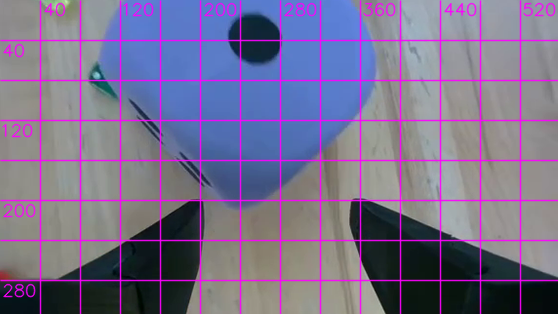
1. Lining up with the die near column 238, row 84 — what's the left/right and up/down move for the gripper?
0.013 meters left and 0.043 meters up.
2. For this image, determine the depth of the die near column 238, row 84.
About 0.090 meters.
